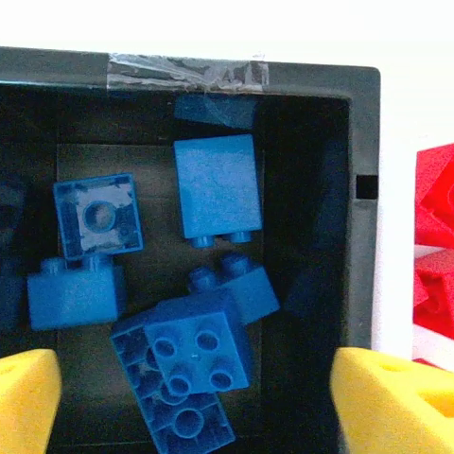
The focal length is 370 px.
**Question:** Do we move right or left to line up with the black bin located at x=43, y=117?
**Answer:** left

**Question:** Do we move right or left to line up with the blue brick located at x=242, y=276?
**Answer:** right

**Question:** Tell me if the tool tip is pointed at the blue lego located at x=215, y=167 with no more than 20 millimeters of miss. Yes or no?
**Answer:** no

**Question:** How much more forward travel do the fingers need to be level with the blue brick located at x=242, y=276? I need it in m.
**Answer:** 0.053 meters

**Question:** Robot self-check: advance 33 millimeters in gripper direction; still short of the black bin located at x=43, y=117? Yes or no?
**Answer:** yes

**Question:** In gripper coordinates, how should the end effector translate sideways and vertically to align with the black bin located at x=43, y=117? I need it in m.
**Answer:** left by 0.052 meters, then up by 0.051 meters

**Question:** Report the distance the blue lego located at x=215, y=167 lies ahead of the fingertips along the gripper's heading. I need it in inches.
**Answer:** 2.8 inches

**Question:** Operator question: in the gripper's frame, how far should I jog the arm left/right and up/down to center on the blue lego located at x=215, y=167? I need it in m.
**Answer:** right by 0.008 meters, then up by 0.030 meters

